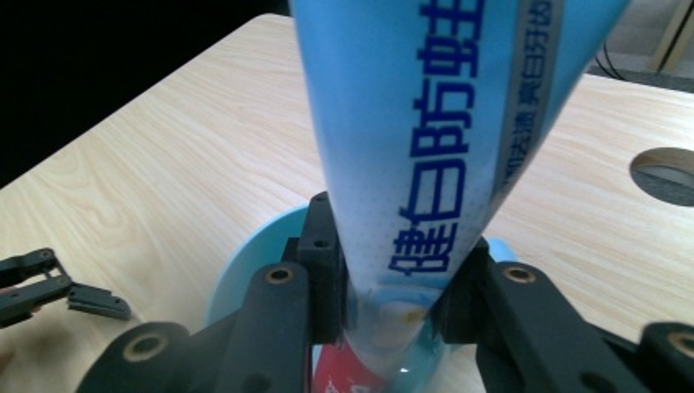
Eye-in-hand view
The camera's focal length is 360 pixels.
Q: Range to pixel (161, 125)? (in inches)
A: 16.7 inches
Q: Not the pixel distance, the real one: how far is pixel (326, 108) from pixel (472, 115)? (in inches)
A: 0.8 inches
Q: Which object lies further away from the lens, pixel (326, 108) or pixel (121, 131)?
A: pixel (121, 131)
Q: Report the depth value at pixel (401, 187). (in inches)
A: 2.2 inches
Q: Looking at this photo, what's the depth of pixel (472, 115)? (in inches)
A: 1.9 inches
